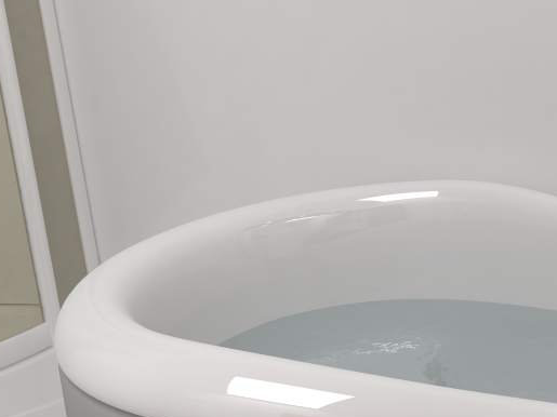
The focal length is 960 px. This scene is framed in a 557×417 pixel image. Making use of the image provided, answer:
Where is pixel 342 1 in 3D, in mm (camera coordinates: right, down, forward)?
(140, -455, 2083)

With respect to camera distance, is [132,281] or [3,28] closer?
[132,281]

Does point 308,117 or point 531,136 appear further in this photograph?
point 308,117

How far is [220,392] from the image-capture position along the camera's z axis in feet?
3.85

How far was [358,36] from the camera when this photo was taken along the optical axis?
208 centimetres

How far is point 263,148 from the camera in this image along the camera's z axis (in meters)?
2.31

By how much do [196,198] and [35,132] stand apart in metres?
0.46

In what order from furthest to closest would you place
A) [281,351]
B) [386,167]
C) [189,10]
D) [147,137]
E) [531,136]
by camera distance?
[147,137] > [189,10] > [386,167] > [531,136] > [281,351]

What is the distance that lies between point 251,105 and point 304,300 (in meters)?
0.56

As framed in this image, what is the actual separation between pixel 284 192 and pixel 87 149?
66 centimetres

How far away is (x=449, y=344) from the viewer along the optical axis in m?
1.71

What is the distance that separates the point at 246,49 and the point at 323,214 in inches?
20.4

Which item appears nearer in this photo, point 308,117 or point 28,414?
point 308,117

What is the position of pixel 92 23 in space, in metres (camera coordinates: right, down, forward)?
(-0.50, -0.49, 2.51)

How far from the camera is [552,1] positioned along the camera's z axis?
1833 mm

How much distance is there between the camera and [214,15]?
2284 millimetres

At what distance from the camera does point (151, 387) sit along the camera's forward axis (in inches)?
48.1

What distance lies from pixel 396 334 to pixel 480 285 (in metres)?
0.23

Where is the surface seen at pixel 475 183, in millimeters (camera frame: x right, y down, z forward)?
(387, -51, 1904)

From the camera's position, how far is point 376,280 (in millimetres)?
1978

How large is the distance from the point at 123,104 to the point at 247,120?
40 centimetres

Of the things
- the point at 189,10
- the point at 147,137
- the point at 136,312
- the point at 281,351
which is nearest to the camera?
the point at 136,312

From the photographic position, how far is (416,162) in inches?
82.3
